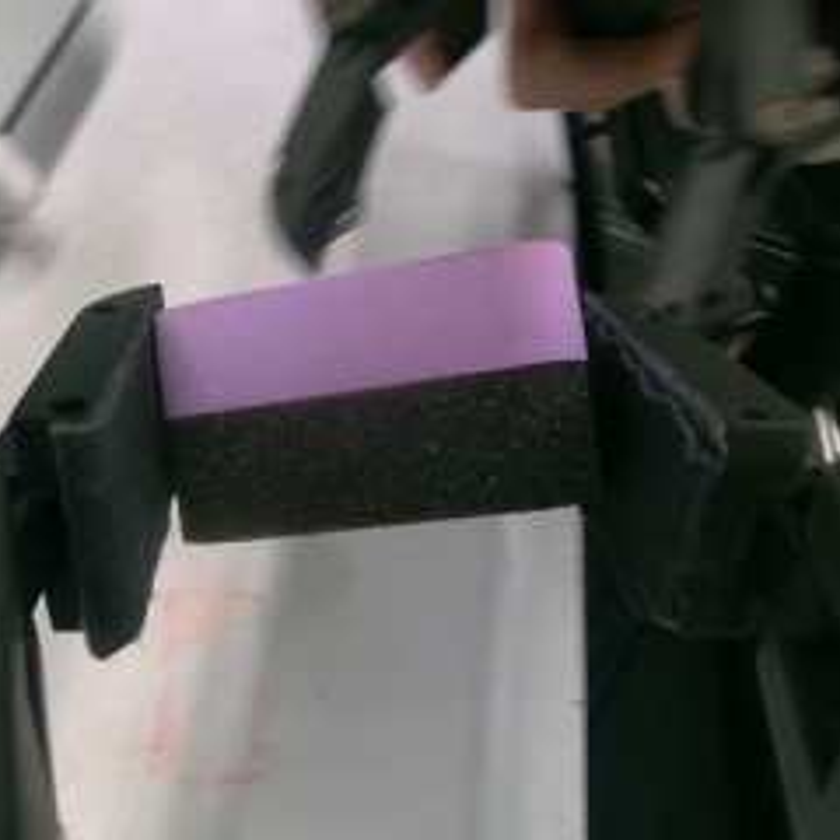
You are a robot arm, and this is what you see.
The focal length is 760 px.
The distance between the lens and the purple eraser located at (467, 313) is 94 millimeters.
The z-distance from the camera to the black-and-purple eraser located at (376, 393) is 94 millimeters.
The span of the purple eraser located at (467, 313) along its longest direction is 53 millimeters.
